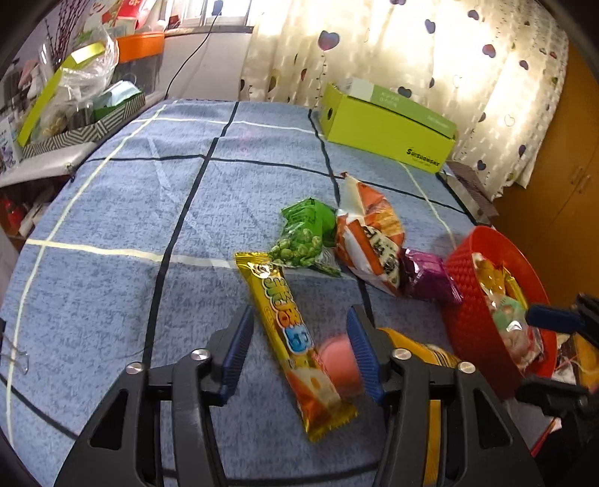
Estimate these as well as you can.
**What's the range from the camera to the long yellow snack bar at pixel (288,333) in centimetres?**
13.0 centimeters.

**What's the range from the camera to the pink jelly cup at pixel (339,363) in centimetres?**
13.6 centimeters.

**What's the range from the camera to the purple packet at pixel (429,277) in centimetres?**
17.7 centimeters.

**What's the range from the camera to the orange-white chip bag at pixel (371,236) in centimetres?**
15.9 centimeters.

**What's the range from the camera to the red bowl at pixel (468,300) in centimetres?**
15.8 centimeters.

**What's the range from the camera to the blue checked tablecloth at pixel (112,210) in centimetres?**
17.5 centimeters.

